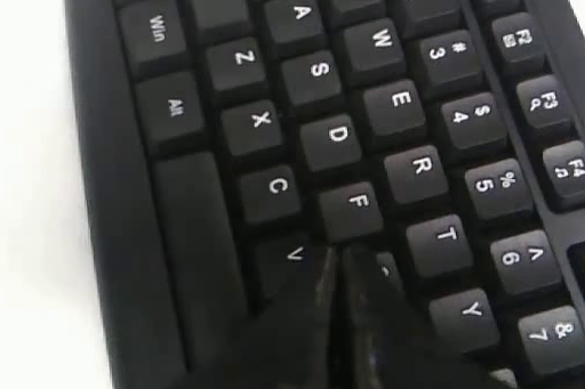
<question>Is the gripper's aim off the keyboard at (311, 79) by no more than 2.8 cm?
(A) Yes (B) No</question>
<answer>B</answer>
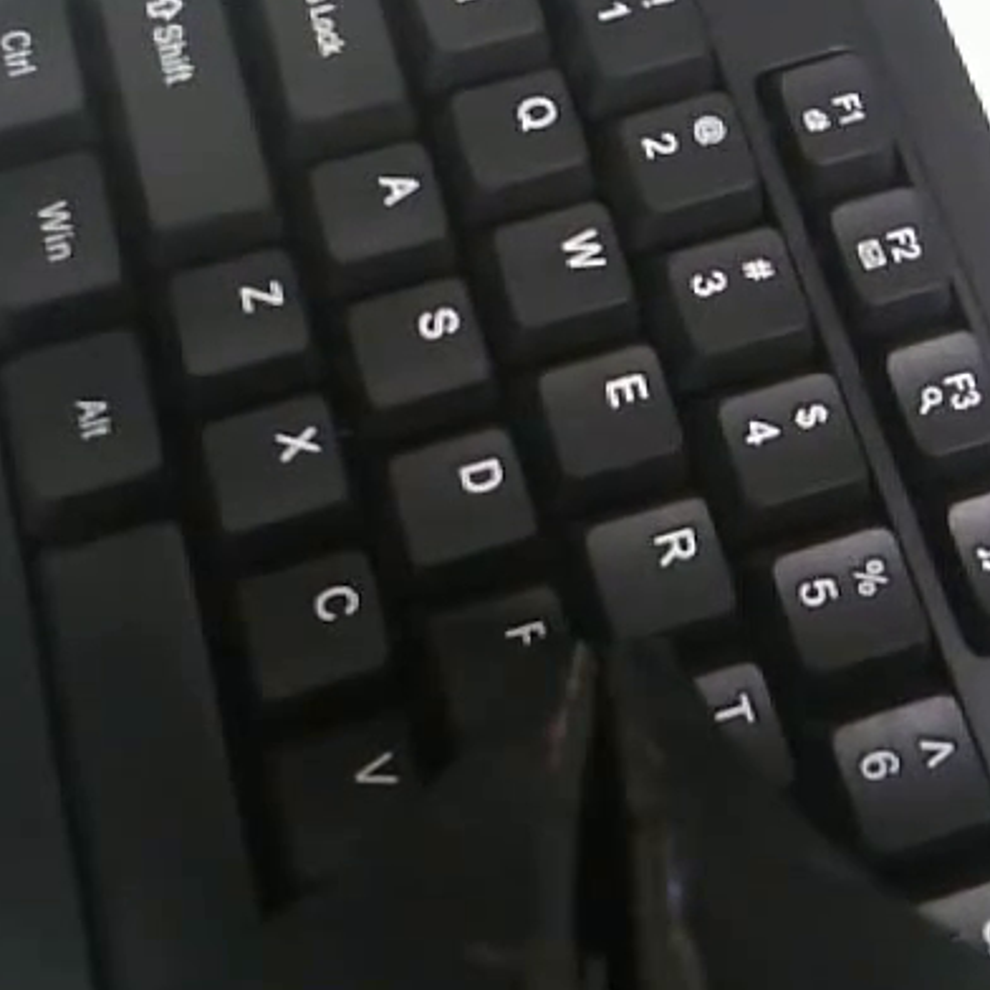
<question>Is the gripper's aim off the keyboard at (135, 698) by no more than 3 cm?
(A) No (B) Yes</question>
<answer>A</answer>
